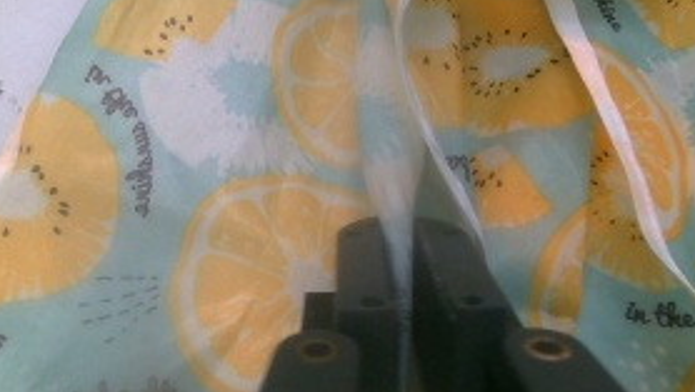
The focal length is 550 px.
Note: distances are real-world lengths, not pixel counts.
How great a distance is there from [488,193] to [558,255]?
0.02 meters

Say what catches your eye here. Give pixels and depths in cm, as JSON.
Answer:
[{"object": "bag", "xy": [233, 123], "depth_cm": 11.3}]

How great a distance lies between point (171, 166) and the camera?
10.5cm

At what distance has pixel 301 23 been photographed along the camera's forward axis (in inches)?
5.01

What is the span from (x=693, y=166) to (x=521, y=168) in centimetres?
3.9

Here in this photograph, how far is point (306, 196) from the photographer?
10.8 centimetres

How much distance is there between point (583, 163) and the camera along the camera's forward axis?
0.12 metres

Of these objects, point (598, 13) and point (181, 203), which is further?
point (598, 13)

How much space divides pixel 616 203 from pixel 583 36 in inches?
1.80

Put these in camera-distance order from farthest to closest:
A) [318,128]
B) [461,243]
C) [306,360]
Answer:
[318,128] → [461,243] → [306,360]

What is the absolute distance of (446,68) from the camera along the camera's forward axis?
0.409 ft

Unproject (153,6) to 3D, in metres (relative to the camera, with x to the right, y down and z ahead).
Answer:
(-0.042, -0.041, 0.120)

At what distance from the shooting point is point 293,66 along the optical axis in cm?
12.2

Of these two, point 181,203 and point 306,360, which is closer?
point 306,360

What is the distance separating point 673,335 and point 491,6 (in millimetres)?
89

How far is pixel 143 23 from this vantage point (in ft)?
0.39

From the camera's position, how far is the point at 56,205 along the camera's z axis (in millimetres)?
98

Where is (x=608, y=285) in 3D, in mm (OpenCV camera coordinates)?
(52, 18, 107)
